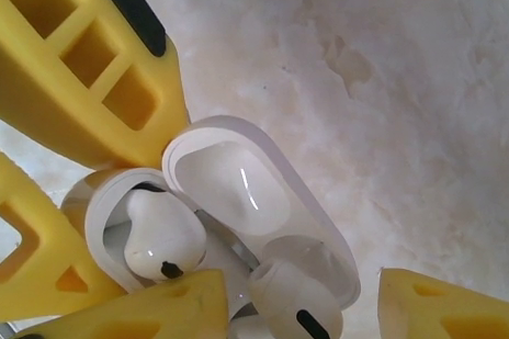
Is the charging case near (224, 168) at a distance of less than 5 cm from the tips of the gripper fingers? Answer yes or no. Yes.
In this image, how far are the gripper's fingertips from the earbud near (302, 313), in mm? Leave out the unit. 6
